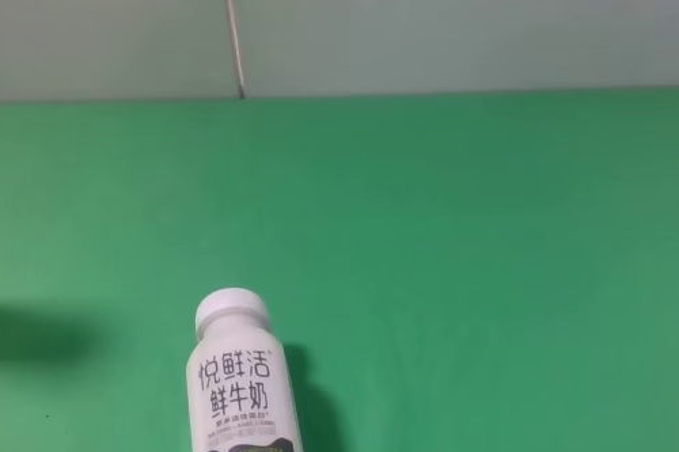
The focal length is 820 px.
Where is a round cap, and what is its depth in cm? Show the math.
Pixel: (234, 299)
Edge pixels: (196, 315), (264, 302)
Apparent size = sqrt((264 - 196)^2 + (315 - 302)^2) = 69 px
Actual size: about 3.7 cm
Depth = focal length * actual size / apparent size = 820 * 3.7 / 69 = 44.0 cm
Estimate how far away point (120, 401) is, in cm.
46.1
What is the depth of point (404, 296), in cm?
51.8
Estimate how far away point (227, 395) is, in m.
0.389
